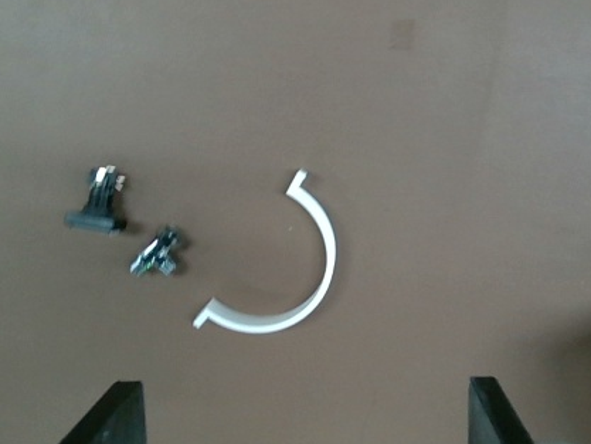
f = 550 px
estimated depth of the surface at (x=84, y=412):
64 centimetres
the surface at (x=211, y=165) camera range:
57 centimetres
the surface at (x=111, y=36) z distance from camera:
55 centimetres
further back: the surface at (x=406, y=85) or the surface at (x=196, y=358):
the surface at (x=196, y=358)
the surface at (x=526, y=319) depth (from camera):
56 centimetres
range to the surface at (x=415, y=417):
60 centimetres
